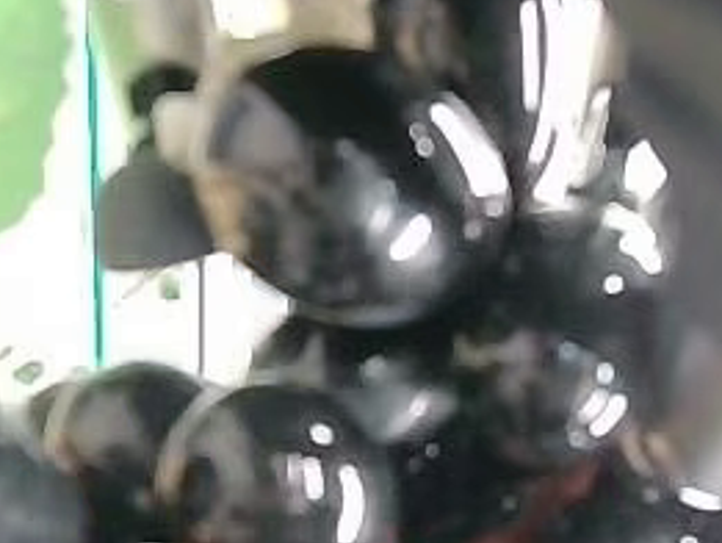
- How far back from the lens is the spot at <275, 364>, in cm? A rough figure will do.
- 9 cm
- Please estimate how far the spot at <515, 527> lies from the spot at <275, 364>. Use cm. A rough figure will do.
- 3 cm
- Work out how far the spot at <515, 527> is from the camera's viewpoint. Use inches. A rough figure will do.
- 3 in
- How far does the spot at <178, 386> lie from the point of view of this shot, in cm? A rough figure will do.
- 8 cm
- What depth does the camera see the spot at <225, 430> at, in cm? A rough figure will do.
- 7 cm
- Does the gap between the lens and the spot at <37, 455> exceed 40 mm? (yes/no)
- Yes
